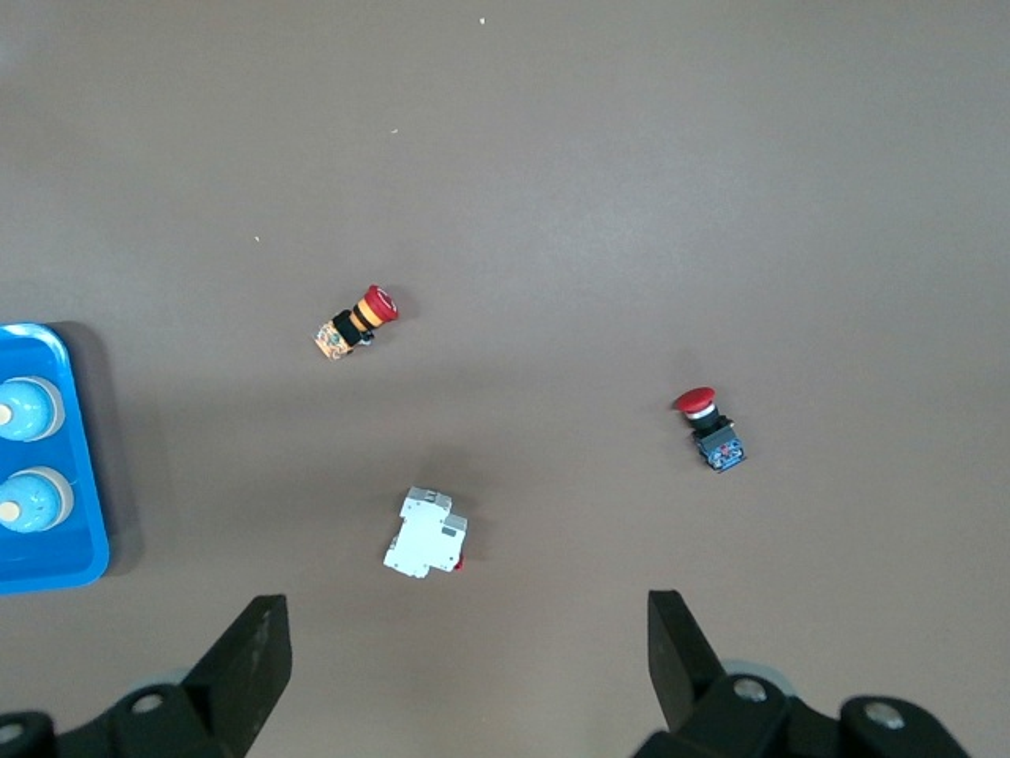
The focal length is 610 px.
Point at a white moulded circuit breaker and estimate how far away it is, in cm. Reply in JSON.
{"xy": [433, 532], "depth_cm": 58.8}
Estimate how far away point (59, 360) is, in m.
0.567
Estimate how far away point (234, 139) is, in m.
0.571
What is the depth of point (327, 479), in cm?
61.8
